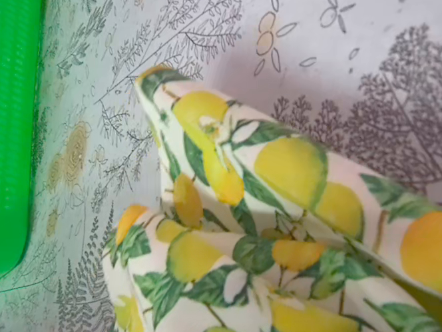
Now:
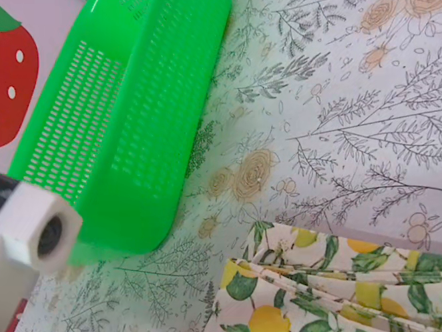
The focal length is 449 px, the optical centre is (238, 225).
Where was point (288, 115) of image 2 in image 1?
[92, 77]
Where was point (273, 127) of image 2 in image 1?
[84, 94]
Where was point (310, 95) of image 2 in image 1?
[105, 48]
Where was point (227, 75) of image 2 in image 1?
[49, 54]
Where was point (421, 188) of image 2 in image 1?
hidden
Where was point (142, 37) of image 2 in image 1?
out of view
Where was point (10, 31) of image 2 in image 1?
out of view
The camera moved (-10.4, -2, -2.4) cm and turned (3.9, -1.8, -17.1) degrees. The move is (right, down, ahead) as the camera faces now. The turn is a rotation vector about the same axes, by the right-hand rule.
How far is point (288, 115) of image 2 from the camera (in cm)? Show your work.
In image 1: (92, 77)
Lens distortion: small, but non-square pixels can throw off triangulation
Depth by eye ≈ 35.5 cm
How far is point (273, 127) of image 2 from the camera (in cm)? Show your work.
In image 1: (84, 94)
Lens distortion: small, but non-square pixels can throw off triangulation
Depth by eye ≈ 36.3 cm
